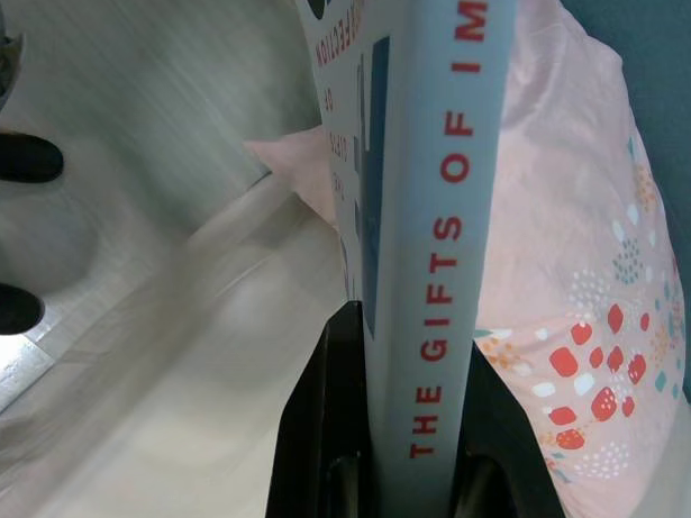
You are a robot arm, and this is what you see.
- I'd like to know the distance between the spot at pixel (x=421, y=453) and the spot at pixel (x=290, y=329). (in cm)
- ~33 cm
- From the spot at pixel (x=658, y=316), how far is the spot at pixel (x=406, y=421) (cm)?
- ~55 cm
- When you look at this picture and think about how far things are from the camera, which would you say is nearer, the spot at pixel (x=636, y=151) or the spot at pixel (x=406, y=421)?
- the spot at pixel (x=406, y=421)
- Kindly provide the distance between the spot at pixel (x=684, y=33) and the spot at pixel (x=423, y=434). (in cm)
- ~53 cm
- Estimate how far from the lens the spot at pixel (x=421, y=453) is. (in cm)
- ~6 cm
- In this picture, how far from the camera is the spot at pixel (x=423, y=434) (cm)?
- ~6 cm
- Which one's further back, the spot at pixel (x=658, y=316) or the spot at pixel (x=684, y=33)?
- the spot at pixel (x=658, y=316)
